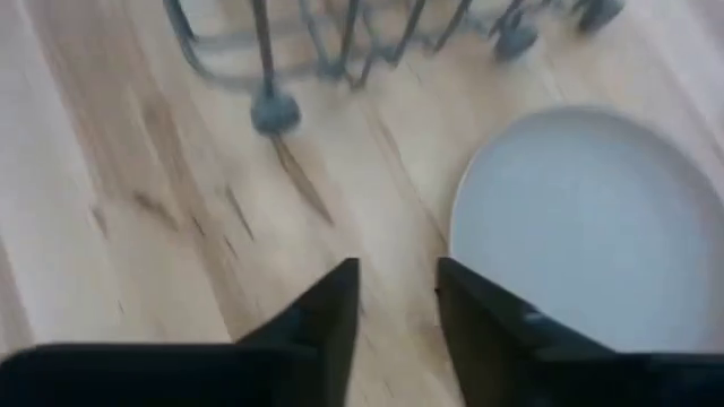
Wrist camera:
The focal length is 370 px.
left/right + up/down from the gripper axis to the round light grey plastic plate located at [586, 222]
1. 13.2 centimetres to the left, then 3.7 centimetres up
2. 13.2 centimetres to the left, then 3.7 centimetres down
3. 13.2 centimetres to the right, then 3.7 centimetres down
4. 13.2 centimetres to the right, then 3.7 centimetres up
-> 3
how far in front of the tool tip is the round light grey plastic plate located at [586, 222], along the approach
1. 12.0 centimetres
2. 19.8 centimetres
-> 1
